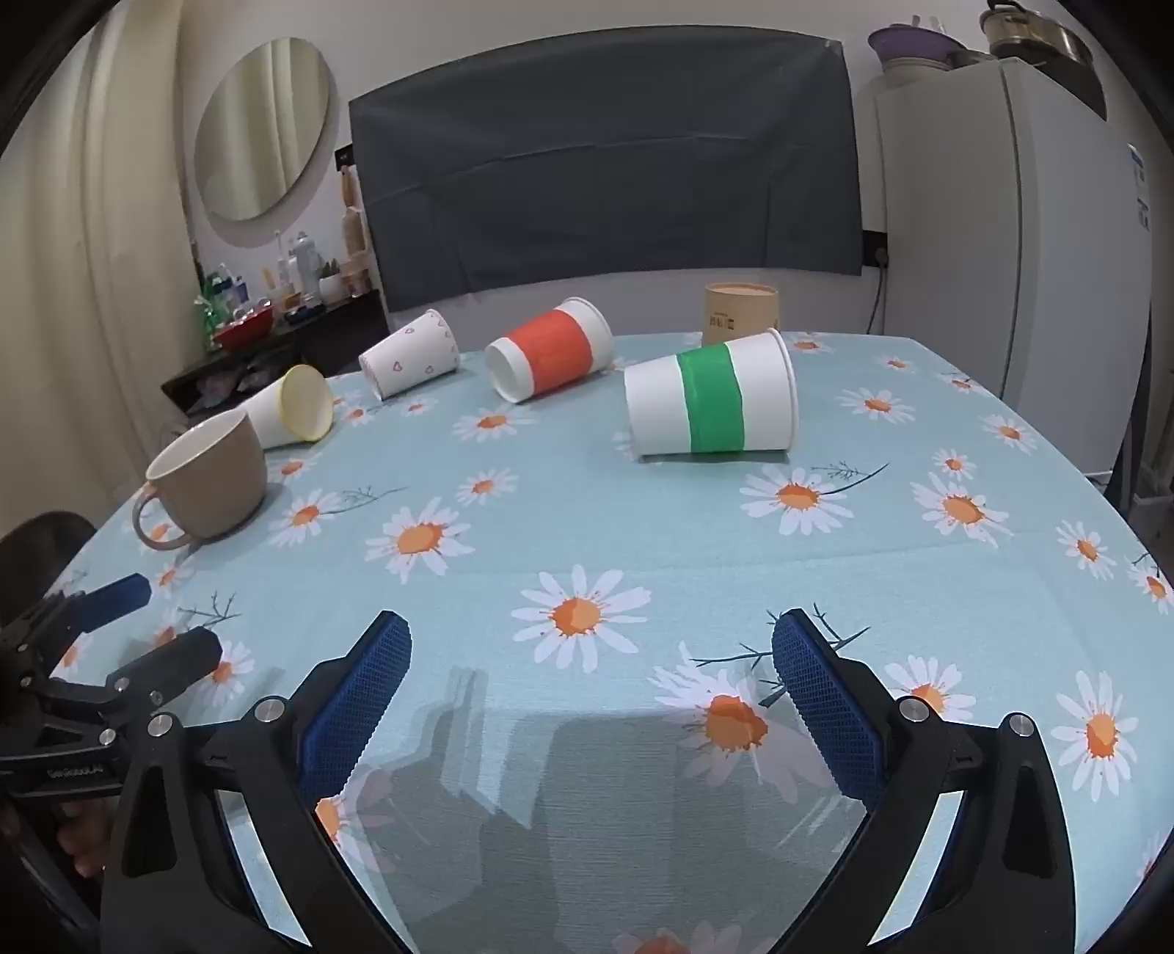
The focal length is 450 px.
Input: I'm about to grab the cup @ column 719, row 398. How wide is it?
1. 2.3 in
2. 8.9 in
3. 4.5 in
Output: 1
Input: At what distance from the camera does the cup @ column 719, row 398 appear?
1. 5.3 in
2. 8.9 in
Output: 2
